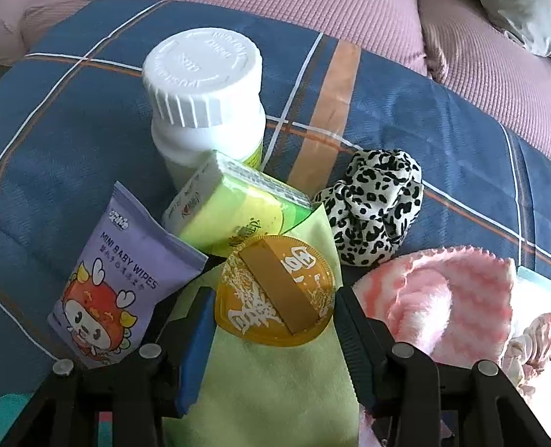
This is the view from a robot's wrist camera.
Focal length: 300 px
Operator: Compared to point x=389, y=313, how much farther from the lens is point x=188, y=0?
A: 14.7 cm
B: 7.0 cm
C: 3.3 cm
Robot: A: 14.7 cm
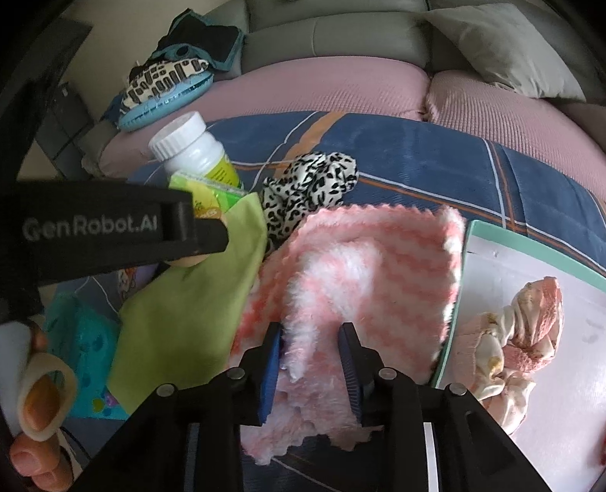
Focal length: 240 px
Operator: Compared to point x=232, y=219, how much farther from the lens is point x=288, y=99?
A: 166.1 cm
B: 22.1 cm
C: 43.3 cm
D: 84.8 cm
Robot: B: 22.1 cm
